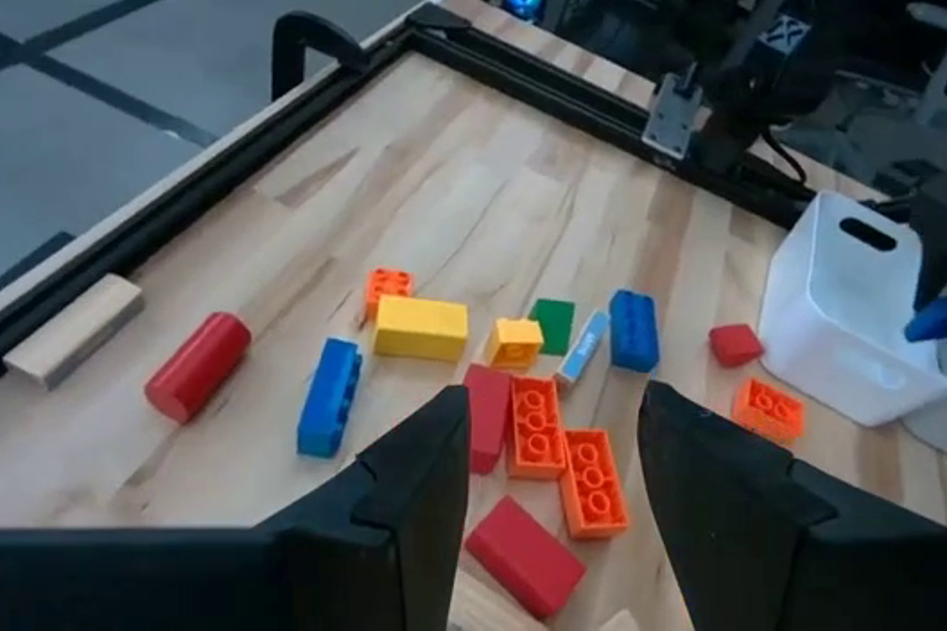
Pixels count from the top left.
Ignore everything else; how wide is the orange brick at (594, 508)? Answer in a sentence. It measures about 3.8 cm.
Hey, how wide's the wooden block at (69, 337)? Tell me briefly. Just about 3.0 cm.
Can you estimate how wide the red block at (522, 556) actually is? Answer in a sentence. I'd estimate 3.8 cm.
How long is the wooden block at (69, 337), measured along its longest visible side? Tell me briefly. Maybe 7.4 cm.
